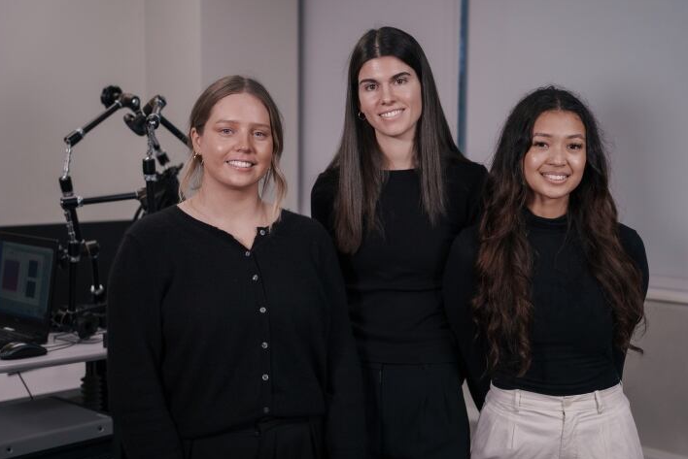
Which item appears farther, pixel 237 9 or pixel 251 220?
pixel 237 9

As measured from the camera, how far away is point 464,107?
3.34m

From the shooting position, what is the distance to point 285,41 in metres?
3.88

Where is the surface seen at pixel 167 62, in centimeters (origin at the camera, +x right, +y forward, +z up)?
(-85, 379, 80)

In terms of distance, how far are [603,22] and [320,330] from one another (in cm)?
189

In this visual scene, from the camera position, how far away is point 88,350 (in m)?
2.44

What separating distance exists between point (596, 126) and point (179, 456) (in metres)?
1.11

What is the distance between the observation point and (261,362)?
4.80ft

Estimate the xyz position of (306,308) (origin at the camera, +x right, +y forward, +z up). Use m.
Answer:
(-0.07, 1.53, -0.15)

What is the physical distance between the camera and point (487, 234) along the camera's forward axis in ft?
5.61

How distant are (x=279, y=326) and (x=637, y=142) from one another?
1789 mm

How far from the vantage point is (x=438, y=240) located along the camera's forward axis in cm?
179

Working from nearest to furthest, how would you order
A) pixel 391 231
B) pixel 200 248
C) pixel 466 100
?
1. pixel 200 248
2. pixel 391 231
3. pixel 466 100

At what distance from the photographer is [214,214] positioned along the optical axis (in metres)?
1.55

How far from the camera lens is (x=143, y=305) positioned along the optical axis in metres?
1.42

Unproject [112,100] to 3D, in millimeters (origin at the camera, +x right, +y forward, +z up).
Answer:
(-842, 2867, 470)

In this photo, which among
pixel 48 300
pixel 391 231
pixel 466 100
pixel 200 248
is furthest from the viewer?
pixel 466 100

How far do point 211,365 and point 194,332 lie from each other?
7 cm

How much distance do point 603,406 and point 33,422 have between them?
168cm

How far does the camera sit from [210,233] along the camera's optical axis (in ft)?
4.94

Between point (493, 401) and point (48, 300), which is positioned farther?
point (48, 300)

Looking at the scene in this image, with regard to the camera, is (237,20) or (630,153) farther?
(237,20)

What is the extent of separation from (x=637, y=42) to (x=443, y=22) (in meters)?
0.90
